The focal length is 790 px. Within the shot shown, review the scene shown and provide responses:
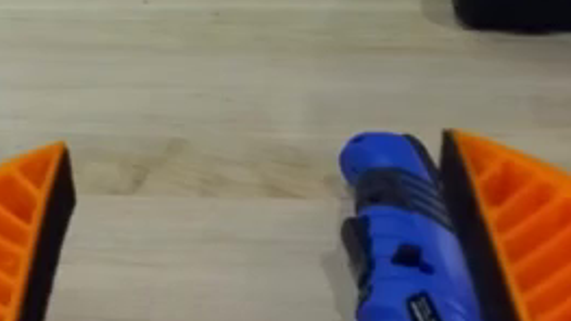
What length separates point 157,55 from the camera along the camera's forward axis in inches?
19.75

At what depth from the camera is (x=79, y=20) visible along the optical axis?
21.00 inches

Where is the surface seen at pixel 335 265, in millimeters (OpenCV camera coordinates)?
(23, 48, 373)

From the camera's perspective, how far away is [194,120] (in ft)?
1.485

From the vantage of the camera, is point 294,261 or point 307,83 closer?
point 294,261

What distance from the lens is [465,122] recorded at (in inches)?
17.72

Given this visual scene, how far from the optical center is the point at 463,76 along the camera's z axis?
18.97 inches

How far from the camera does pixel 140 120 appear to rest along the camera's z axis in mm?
453

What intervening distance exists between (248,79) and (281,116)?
4.0 centimetres

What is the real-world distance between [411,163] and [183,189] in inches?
4.64

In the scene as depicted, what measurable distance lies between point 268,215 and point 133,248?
2.66 inches

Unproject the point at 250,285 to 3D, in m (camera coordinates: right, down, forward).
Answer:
(-0.016, 0.056, 0.364)

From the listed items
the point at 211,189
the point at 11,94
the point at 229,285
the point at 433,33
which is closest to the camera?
the point at 229,285

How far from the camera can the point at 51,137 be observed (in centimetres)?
44.1

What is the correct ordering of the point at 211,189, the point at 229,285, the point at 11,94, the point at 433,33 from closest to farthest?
the point at 229,285, the point at 211,189, the point at 11,94, the point at 433,33

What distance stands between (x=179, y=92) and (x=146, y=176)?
0.074 m

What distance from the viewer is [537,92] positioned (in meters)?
0.470

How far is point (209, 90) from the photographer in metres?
0.474

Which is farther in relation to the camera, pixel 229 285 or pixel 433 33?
pixel 433 33

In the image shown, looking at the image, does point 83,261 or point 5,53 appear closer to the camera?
point 83,261

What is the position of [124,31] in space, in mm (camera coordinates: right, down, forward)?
(-108, -87, 524)

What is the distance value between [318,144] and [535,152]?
0.378 ft

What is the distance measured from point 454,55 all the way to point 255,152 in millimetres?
153
